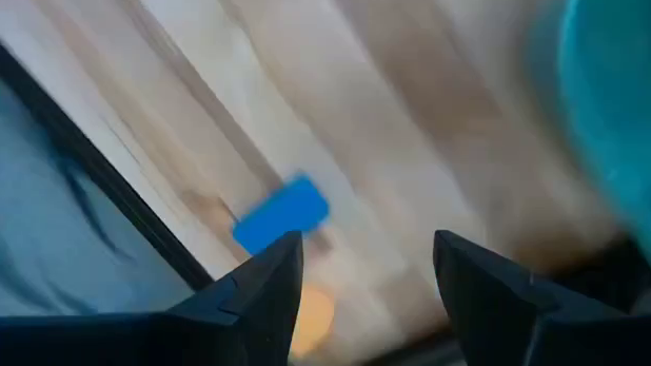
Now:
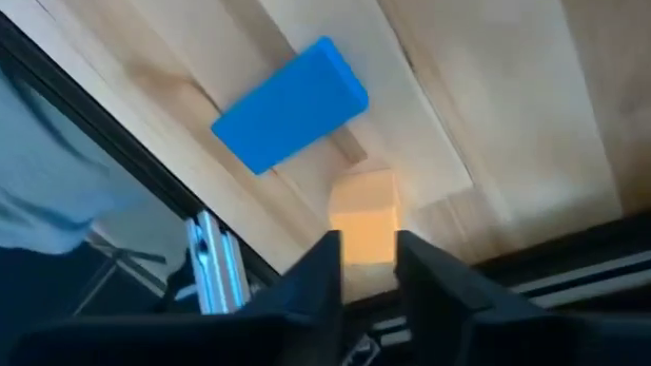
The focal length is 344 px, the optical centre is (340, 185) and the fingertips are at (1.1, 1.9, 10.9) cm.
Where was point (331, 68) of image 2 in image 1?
[308, 195]
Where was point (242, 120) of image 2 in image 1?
[251, 225]
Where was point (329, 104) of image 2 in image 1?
[305, 213]
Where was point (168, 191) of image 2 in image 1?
[191, 274]
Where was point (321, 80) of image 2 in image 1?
[300, 199]
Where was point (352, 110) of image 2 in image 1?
[319, 215]
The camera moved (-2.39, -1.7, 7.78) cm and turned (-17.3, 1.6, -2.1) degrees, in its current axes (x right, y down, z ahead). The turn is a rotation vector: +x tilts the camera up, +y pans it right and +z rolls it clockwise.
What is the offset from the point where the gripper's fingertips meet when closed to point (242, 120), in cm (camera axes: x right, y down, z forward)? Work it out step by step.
Match in image 1: (251, 225)
Lens distortion: small
Corrected for the turn = (251, 225) rotated by (17.3, -1.6, 2.1) degrees = (240, 117)
Parallax in y = 117 - 120 = -3 px, too small to triangulate
Depth: about 14.0 cm
Right of the camera = (x - centre x) * depth / focal length = (242 - 340) * 14.0 / 344 = -4.0 cm
Down from the camera = (y - centre y) * depth / focal length = (120 - 185) * 14.0 / 344 = -2.6 cm
From the fingertips = (right, down, depth) - fingertips = (-4.0, -2.6, 14.0) - (1.1, 1.9, 10.9) = (-5.1, -4.5, 3.1) cm
Is that point where the fingertips would close? no
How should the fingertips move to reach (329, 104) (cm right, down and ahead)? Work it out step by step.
Match in image 1: (305, 213)
Lens distortion: small
Corrected for the turn = (305, 213) rotated by (17.3, -1.6, 2.1) degrees = (295, 106)
Parallax in x = 295 - 329 = -34 px
Pixels from centre = 295 - 340 = -45 px
Depth = (focal length * move right - pixels from centre * move ahead) / parallax = (344 * (-2.39) - (-45) * 7.78) / (-34) = (-822.16 - (-350.1)) / (-34) = -472.06 / (-34) = 13.9 cm
Right of the camera = (x - centre x) * depth / focal length = (329 - 340) * 13.9 / 344 = -0.4 cm
Down from the camera = (y - centre y) * depth / focal length = (104 - 185) * 13.9 / 344 = -3.3 cm
From the fingertips = (right, down, depth) - fingertips = (-0.4, -3.3, 13.9) - (1.1, 1.9, 10.9) = (-1.5, -5.2, 3.0) cm
Is that point where the fingertips would close? no
